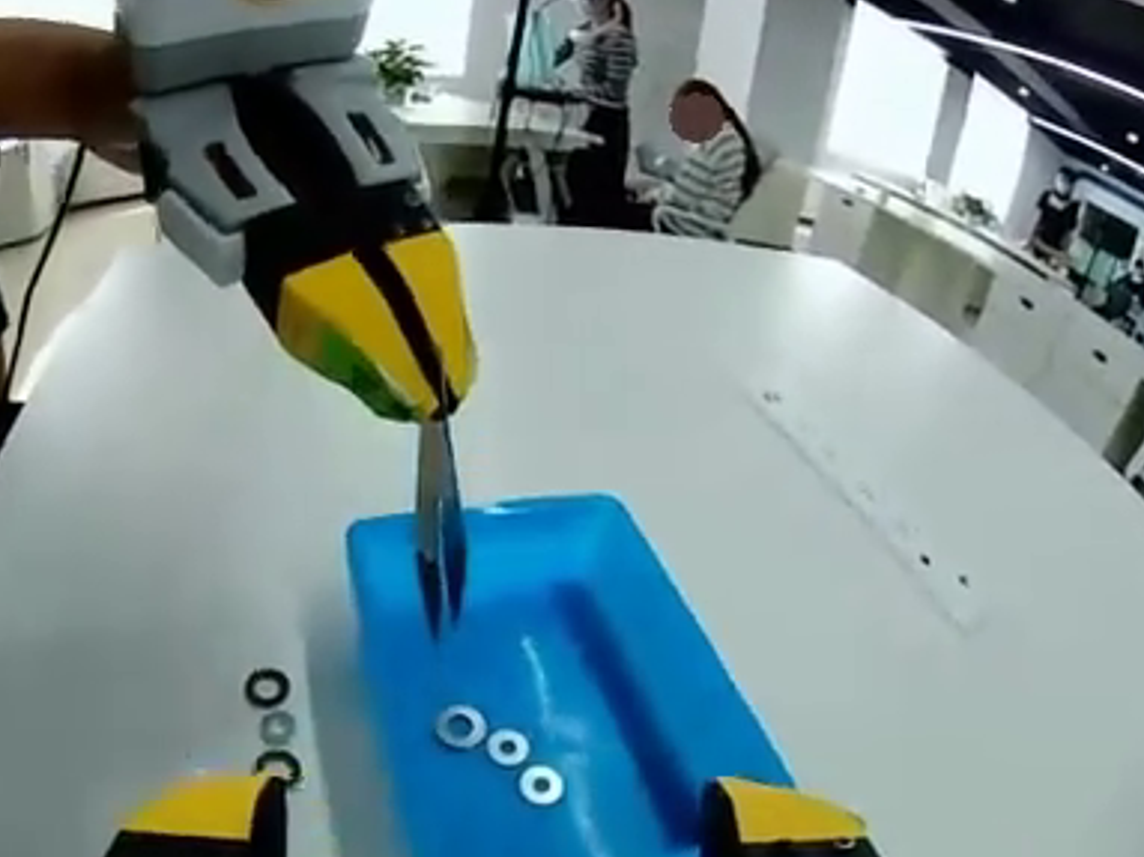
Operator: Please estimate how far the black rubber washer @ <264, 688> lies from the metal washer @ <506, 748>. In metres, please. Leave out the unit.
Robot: 0.103
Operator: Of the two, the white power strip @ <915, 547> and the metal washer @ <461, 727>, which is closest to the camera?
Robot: metal washer
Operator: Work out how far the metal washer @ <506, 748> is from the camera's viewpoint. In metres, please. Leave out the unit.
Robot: 0.234
